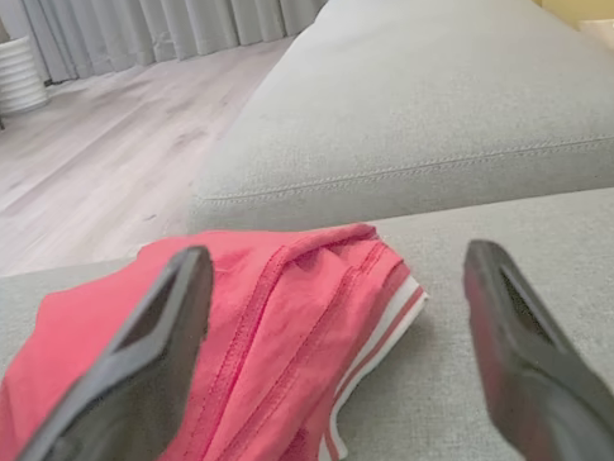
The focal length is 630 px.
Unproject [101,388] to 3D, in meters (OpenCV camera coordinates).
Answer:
(-0.026, 0.020, 0.080)

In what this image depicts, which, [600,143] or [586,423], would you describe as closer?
[586,423]

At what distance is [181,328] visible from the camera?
3.60 inches

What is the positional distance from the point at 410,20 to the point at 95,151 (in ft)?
5.005

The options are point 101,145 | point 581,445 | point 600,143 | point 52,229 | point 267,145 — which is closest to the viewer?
point 581,445

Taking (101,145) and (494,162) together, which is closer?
(494,162)

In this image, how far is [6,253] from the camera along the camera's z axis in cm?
160.1

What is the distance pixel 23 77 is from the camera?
335.9cm

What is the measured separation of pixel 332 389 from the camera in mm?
232

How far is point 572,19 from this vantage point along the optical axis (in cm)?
117.9

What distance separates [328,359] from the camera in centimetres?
23.4

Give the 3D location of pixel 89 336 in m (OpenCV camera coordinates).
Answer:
(-0.086, 0.042, 0.250)

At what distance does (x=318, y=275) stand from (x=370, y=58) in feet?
2.381

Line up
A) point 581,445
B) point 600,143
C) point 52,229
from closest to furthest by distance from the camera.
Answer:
point 581,445
point 600,143
point 52,229

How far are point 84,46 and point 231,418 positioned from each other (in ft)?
13.999

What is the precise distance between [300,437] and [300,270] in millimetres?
70

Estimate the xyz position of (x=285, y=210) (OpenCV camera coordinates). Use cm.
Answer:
(-2.2, -2.0, 64.8)

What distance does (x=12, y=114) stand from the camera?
341.1 cm

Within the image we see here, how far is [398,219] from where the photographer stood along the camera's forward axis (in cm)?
43.4

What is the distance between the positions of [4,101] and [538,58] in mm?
3169

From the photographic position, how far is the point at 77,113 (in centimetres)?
308.7

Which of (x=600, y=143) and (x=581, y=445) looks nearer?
(x=581, y=445)

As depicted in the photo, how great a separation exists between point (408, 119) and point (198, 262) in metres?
0.599
